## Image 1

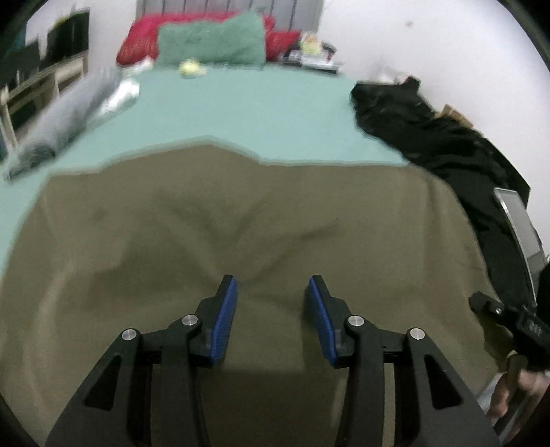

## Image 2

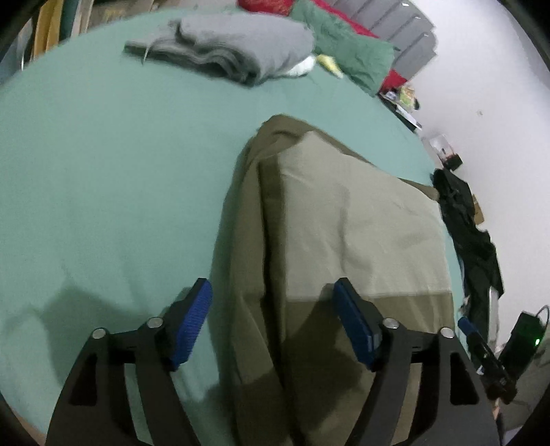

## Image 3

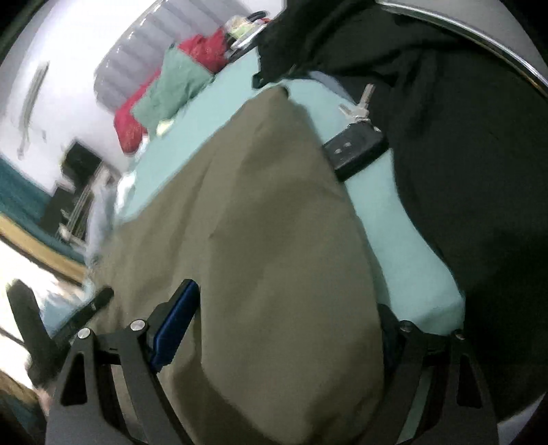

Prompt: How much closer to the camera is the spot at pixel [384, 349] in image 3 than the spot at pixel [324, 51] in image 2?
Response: 27.3 inches

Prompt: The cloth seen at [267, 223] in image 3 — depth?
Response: 4.7 inches

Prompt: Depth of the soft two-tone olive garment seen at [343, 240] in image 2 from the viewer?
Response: 5.4 inches

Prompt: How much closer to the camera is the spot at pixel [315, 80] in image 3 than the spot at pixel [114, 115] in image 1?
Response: 4.7 inches

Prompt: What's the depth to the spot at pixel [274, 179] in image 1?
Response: 7.8 inches

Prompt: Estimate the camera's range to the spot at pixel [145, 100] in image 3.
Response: 38.3 inches

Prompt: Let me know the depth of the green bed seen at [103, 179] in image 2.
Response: 4.9 inches

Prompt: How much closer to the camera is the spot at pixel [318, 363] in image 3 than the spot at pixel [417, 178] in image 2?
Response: 19.3 inches

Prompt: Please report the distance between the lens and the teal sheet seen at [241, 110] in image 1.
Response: 15.8 inches

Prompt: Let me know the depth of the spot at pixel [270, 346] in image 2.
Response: 4.2 inches

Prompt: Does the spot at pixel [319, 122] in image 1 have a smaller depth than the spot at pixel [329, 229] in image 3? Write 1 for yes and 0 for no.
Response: 0

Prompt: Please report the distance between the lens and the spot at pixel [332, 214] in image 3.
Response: 4.6 inches

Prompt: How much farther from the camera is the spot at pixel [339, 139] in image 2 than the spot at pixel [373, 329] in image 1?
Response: 10.9 inches

